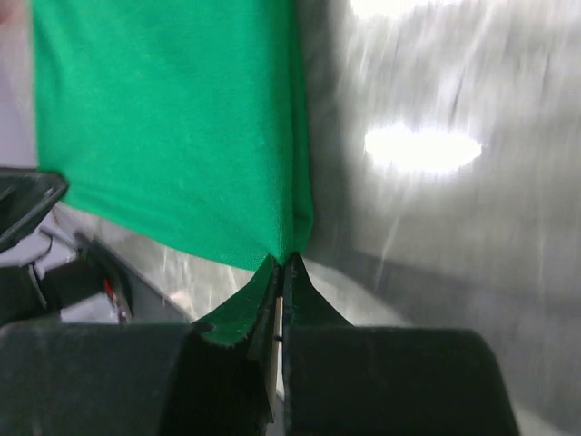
| farther from lens, the spot at pixel column 365, row 367 or the spot at pixel column 125, row 147 | spot at pixel column 125, row 147 |
| the spot at pixel column 236, row 158 vs the spot at pixel column 84, row 28 nearer | spot at pixel column 236, row 158 |
| the spot at pixel column 198, row 252 depth estimate (mm) | 201 |
| point-to-point distance the spot at pixel column 365, row 367–the spot at pixel column 236, row 158 (mm) | 121 |
| estimated depth of the spot at pixel column 386, row 251 (mm) | 130 |
| distance the spot at pixel column 198, row 252 to the spot at pixel column 386, row 251 (mm) | 113 |
